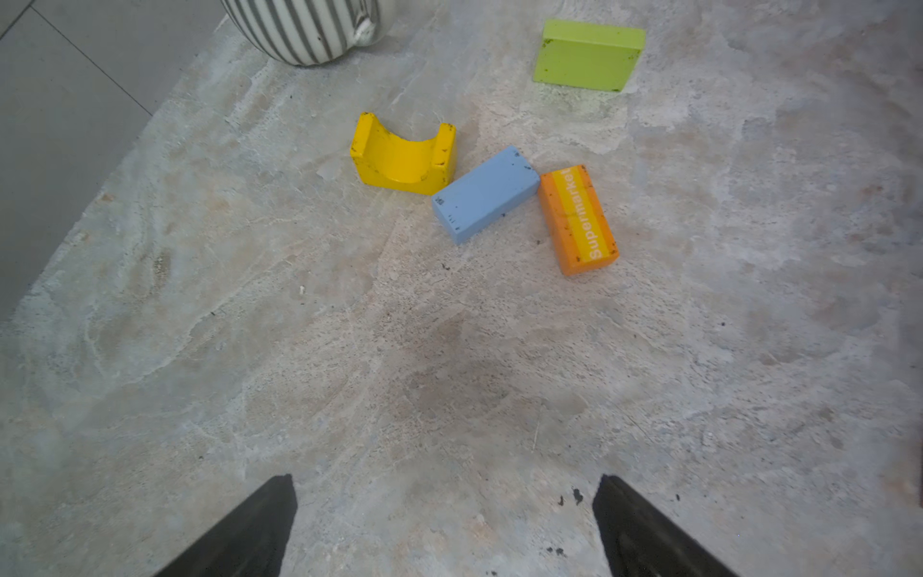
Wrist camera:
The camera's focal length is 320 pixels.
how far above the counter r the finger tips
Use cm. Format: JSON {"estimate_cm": 8}
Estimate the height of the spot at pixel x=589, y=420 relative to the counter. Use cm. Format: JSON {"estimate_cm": 0}
